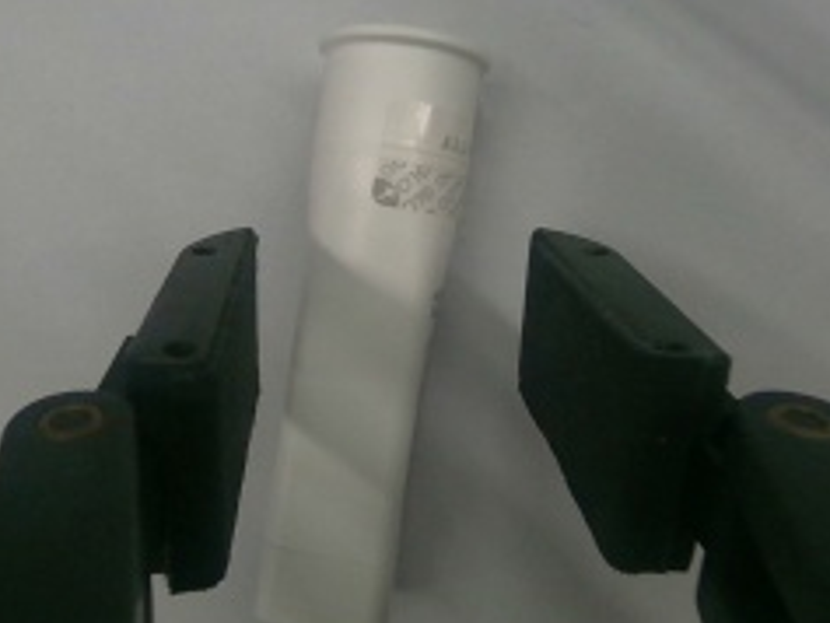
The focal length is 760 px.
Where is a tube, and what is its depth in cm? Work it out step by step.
Location: (365, 348)
Endpoints: (298, 319), (429, 343)
Apparent size = √((429 - 298)² + (343 - 319)²) = 133 px
Real size ≈ 2.0 cm
Distance = focal length × real size / apparent size = 760 × 2.0 / 133 = 11.4 cm
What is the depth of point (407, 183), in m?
0.11
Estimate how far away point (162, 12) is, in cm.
14.3
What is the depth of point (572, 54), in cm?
12.9
